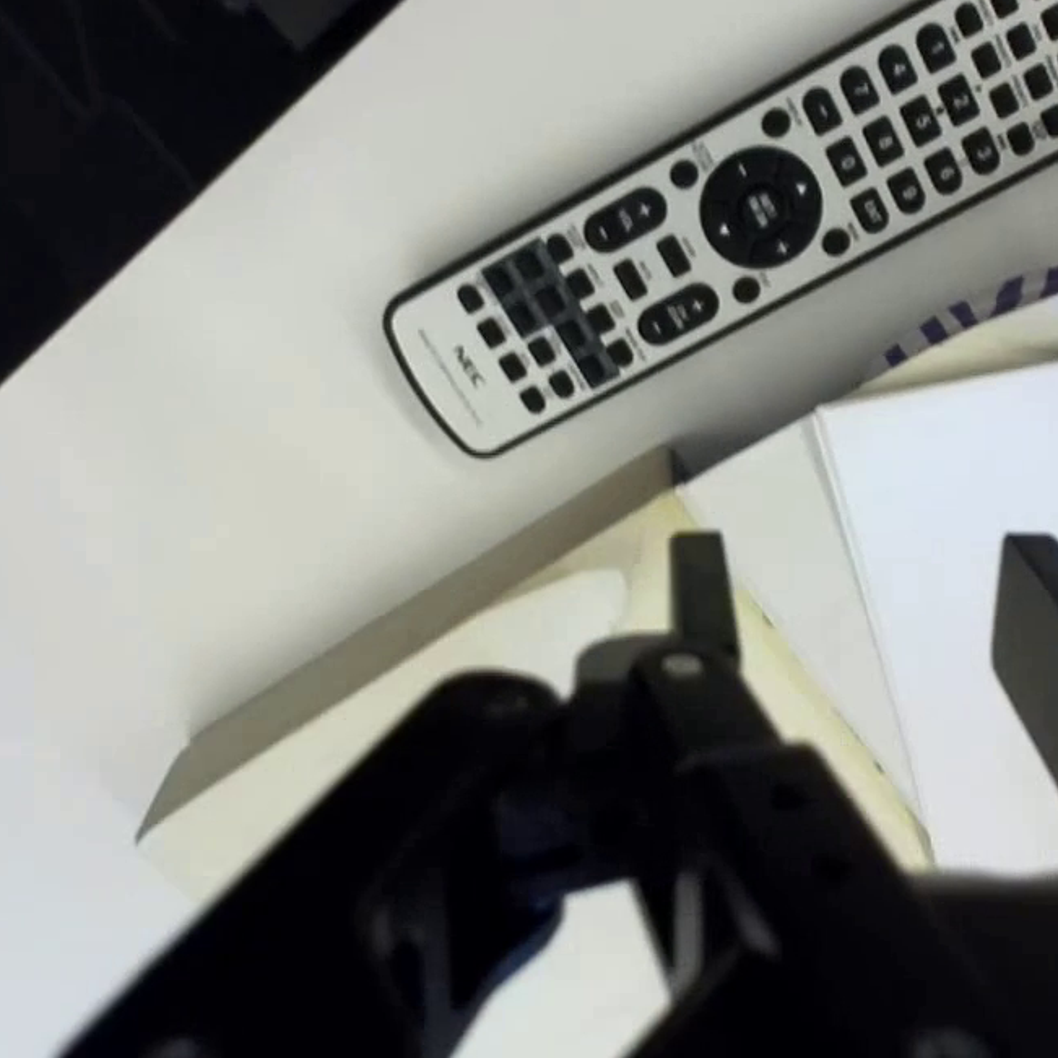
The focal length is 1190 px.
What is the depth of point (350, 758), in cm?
32.5
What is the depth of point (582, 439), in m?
0.336
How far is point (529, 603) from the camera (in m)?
0.310
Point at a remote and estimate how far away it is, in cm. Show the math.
Location: (1032, 56)
Endpoints: (746, 101), (841, 271)
Size in pixels = sqrt((841 - 746)^2 + (271 - 101)^2) = 195 px
Actual size ≈ 4.9 cm
Distance = focal length * actual size / size in pixels = 1190 * 4.9 / 195 = 29.9 cm
